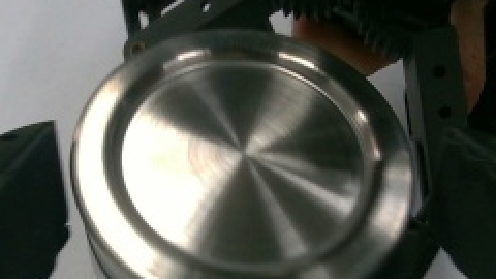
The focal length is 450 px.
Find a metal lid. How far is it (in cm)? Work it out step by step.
Location: (244, 168)
Edges: (88, 235), (402, 131)
Apparent size = sqrt((402 - 88)^2 + (235 - 131)^2) = 331 px
Real size: about 6.7 cm
Distance from the camera = focal length * real size / apparent size = 450 * 6.7 / 331 = 9.1 cm
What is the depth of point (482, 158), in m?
0.082
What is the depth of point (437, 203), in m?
0.095
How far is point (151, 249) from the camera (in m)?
0.080
